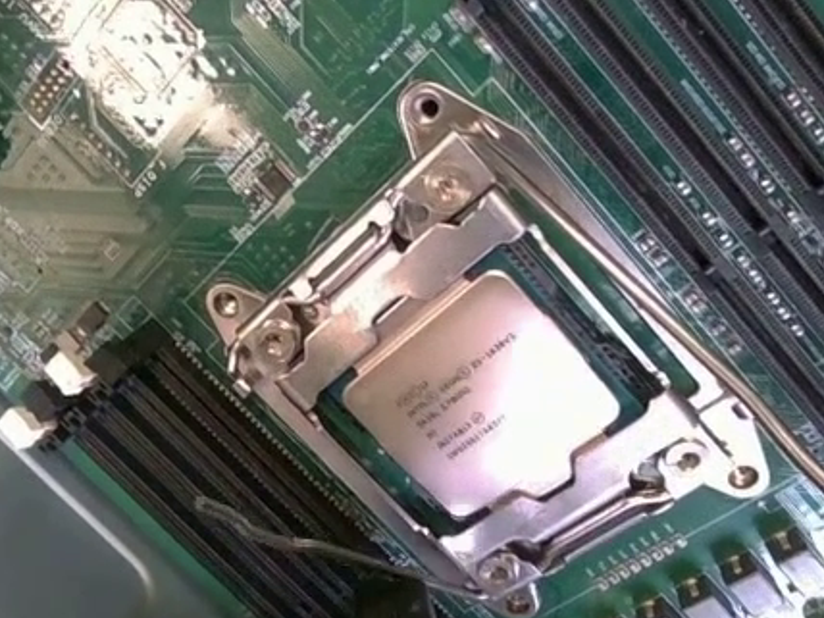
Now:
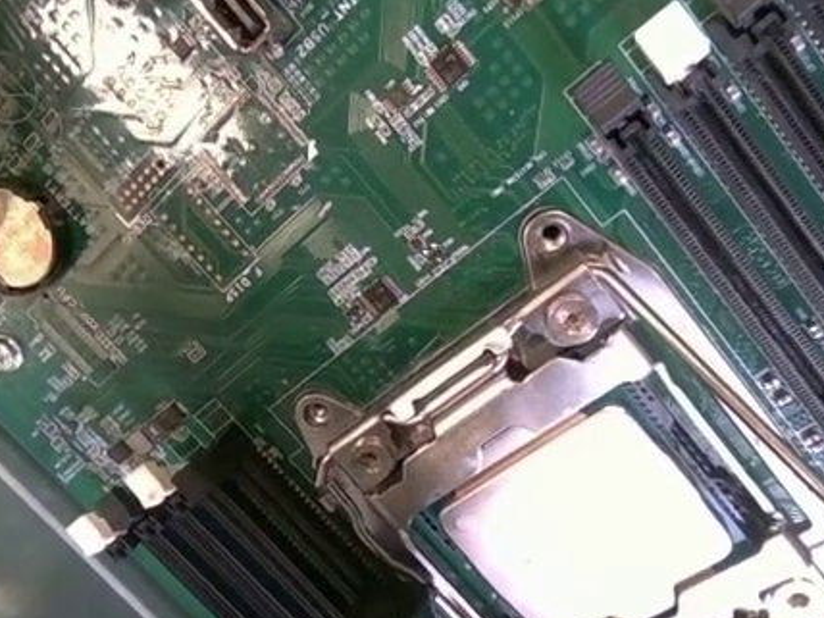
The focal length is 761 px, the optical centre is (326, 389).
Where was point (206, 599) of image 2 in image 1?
[141, 496]
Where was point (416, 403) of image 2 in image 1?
[312, 281]
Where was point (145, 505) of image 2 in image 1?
[65, 393]
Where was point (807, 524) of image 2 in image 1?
[695, 387]
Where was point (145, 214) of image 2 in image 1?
[55, 115]
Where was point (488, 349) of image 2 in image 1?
[372, 221]
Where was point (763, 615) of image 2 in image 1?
[660, 481]
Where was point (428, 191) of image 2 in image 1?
[310, 72]
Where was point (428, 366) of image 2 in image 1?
[323, 247]
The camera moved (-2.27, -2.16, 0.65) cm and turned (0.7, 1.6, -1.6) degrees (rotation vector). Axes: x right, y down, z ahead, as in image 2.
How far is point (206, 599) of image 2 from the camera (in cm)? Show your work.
Same point in image 1: (141, 496)
Lens distortion: small
With the camera's turn undone = (141, 496) rotated by (-0.7, -1.6, 1.6) degrees = (115, 501)
Parallax in y = 501 − 599 = -98 px
Pixels from centre = 501 − 389 = 112 px
Depth = (focal length × move down − pixels from centre × move ahead) ÷ parallax = (761 × (-2.16) − 112 × 0.65) ÷ (-98) = (-1643.76 − 72.8) ÷ (-98) = -1716.56 ÷ (-98) = 17.5 cm
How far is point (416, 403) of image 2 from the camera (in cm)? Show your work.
Same point in image 1: (312, 281)
Lens distortion: small
With the camera's turn undone = (312, 281) rotated by (-0.7, -1.6, 1.6) degrees = (294, 290)
Parallax in x = 294 − 416 = -122 px
Pixels from centre = 294 − 326 = -32 px
Depth = (focal length × move right − pixels from centre × move ahead) ÷ parallax = (761 × (-2.27) − (-32) × 0.65) ÷ (-122) = (-1727.47 − (-20.8)) ÷ (-122) = -1706.67 ÷ (-122) = 14.0 cm
